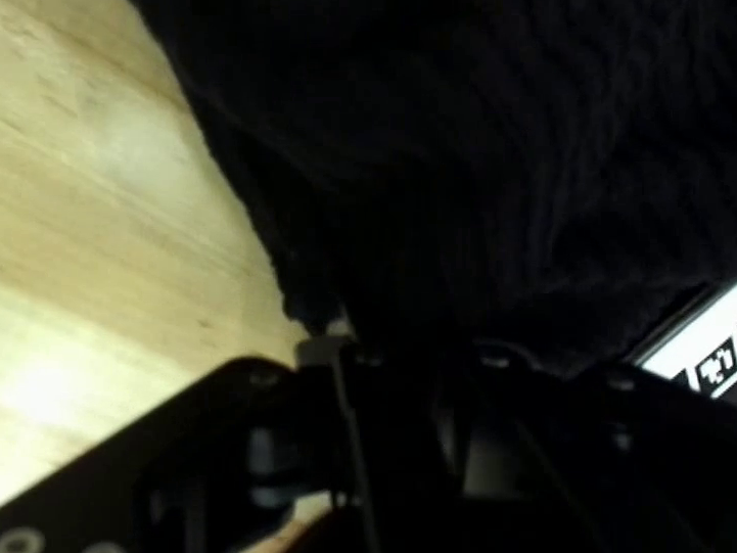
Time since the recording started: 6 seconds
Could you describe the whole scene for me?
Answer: A close view looks past a black gripper at a bunched piece of very dark, ribbed fabric. Beneath it is a pale wooden surface with a bright patch of reflected light at the left. Part of a white item with a black-and-white square pattern shows at the right edge.
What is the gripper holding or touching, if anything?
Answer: A dark, ribbed fabric
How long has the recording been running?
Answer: 6 seconds
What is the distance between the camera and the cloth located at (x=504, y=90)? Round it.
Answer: 6 inches
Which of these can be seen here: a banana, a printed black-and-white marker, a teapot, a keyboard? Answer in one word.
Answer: Marker
